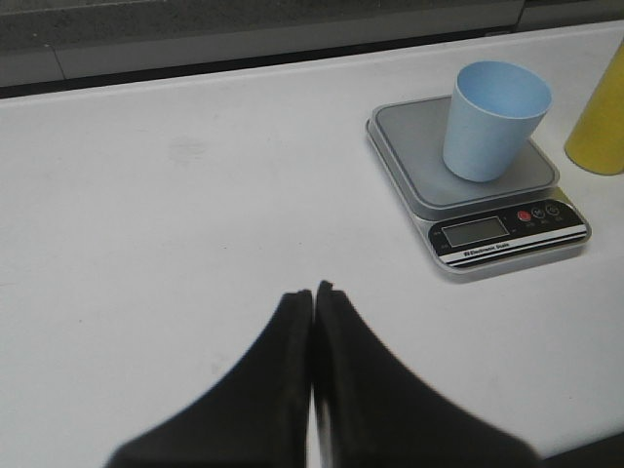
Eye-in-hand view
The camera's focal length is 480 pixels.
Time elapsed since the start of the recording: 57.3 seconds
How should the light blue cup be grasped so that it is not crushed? Gently, by its sides
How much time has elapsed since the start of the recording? 57.3 seconds
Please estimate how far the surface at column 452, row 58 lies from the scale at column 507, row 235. 31.0 centimeters
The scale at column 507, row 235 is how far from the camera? 41.5 centimeters
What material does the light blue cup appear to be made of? Plastic
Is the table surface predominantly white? Yes, it is
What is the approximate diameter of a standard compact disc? 12 centimetres
